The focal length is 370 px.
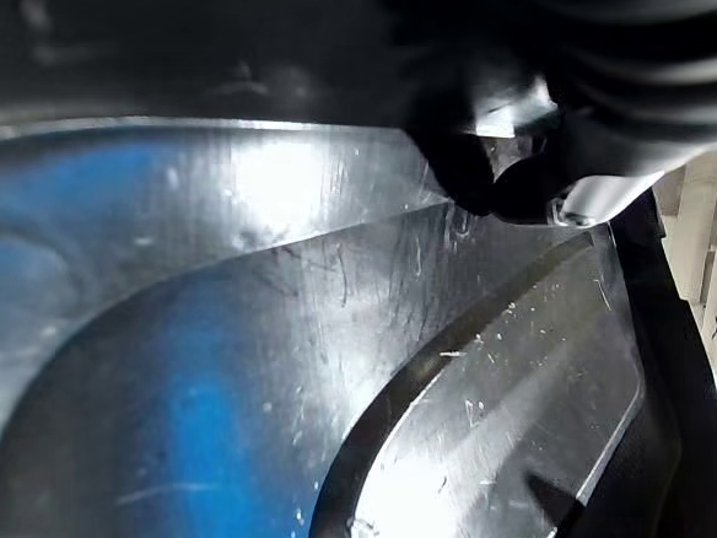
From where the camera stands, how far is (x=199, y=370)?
0.095 metres

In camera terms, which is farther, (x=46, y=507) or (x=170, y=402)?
(x=170, y=402)

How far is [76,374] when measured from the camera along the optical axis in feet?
0.263

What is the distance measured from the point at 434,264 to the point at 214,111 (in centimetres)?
7.9

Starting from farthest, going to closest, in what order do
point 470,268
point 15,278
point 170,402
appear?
point 470,268 → point 170,402 → point 15,278

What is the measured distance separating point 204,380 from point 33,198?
5.2 cm

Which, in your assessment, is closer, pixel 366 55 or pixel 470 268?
pixel 366 55

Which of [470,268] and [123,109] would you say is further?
[470,268]

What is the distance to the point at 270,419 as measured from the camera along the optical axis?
0.105 meters

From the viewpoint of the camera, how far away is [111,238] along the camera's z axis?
0.269 ft

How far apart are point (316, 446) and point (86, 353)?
64 mm

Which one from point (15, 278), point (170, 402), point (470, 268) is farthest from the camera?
point (470, 268)

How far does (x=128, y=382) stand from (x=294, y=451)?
4.8cm

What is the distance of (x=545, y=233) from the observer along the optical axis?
14.6cm

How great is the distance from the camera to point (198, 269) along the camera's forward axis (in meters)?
0.096

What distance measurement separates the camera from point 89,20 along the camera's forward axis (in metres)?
0.063

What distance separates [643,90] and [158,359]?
0.366 feet

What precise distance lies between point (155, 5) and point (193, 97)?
0.021 meters

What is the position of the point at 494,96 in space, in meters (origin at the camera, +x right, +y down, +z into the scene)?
(0.040, -0.050, 0.106)

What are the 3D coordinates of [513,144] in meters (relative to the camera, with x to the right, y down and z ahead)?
(0.057, -0.046, 0.133)

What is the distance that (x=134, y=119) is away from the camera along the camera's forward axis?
8.3 centimetres

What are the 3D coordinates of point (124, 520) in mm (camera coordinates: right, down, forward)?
(-48, 51, 78)

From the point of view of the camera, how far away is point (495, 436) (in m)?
0.151
